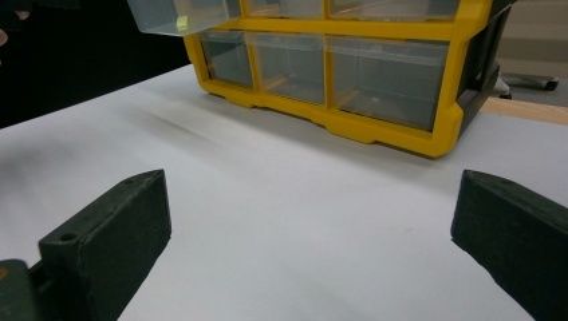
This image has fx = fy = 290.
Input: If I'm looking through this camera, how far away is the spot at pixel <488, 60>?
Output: Estimated at 25.8 centimetres.
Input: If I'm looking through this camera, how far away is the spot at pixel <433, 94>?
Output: Estimated at 25.2 centimetres.
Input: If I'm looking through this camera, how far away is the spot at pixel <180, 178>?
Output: Estimated at 30.1 centimetres.
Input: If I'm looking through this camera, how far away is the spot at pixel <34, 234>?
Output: Estimated at 25.9 centimetres.
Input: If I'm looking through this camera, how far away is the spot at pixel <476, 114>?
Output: Estimated at 30.0 centimetres.
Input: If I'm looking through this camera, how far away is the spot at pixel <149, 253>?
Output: Estimated at 8.2 centimetres.
